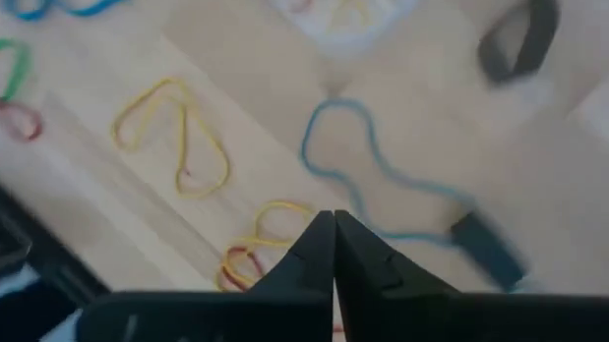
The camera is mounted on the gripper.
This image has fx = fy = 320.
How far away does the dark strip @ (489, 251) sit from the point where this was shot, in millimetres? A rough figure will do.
216 millimeters

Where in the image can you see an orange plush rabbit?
not found

